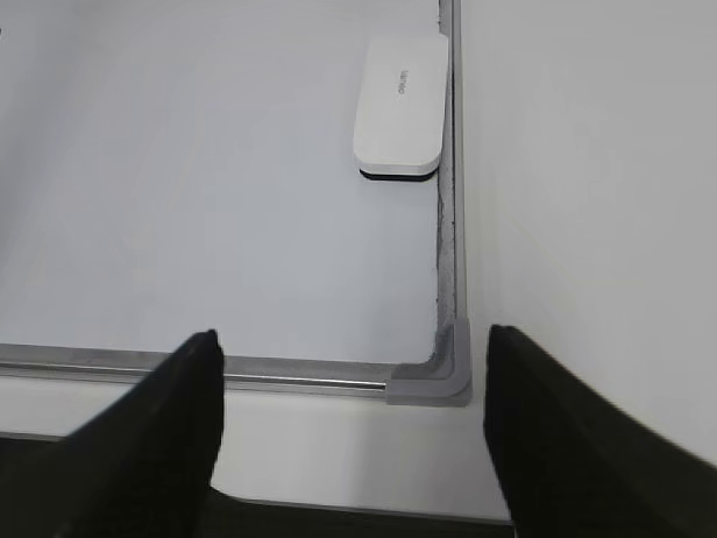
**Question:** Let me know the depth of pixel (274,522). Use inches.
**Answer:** 12.0 in

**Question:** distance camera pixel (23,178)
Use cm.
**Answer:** 43.0 cm

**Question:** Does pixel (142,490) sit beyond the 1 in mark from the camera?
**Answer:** Yes

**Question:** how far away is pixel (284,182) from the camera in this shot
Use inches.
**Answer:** 16.0 in

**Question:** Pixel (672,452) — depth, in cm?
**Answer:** 7.6 cm

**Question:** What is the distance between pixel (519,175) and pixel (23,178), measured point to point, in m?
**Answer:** 0.365 m

